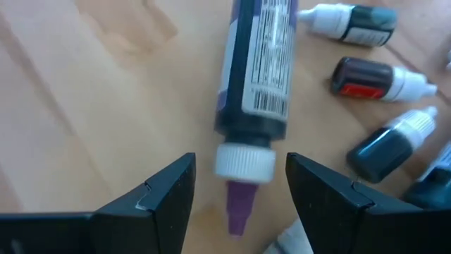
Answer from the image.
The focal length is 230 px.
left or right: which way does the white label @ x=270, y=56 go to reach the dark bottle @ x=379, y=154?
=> right
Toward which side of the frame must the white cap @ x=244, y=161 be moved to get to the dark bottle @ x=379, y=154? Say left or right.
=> right
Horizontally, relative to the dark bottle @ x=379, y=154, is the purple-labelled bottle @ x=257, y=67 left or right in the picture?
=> left
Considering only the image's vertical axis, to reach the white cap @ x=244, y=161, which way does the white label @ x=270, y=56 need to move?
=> down
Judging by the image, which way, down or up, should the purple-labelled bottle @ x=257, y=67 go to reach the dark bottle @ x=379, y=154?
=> down
